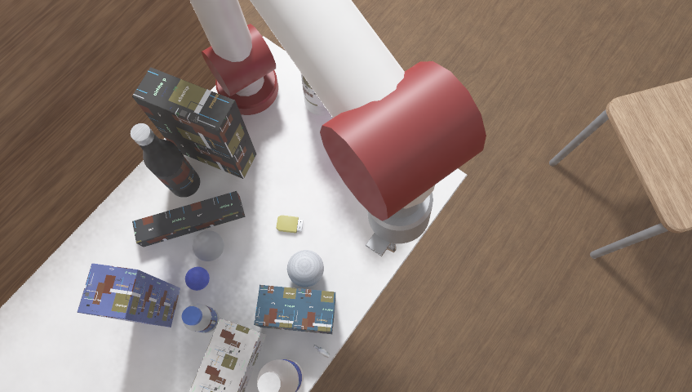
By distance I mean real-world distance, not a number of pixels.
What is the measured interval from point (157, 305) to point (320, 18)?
59.4cm

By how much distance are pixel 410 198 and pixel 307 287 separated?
1.810 ft

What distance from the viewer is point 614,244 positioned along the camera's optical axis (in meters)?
1.656

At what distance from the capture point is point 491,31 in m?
2.118

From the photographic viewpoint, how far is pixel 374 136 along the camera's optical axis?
0.372 m

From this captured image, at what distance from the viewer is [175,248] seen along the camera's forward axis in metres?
0.929

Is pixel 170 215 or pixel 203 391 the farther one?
pixel 170 215

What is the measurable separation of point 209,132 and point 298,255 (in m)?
0.260

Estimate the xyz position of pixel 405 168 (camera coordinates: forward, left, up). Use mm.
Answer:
(376, -46, 21)

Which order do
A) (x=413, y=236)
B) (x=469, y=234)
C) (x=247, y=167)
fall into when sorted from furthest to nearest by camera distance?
1. (x=469, y=234)
2. (x=247, y=167)
3. (x=413, y=236)

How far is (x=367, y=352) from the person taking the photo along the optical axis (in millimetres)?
1699

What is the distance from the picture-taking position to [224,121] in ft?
2.545

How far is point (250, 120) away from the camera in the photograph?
101.5cm

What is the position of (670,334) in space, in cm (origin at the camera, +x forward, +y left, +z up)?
(173.4, -114.7, -48.9)

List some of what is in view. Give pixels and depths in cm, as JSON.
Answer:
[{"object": "bottle", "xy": [281, 376], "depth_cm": 67.1}, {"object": "ball", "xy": [208, 246], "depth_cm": 87.5}, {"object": "plug", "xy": [289, 224], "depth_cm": 93.7}, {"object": "box", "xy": [128, 296], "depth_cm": 70.1}]

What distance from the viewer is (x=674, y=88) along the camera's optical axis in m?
1.516

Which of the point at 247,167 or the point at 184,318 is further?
the point at 247,167

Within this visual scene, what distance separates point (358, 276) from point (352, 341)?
868mm
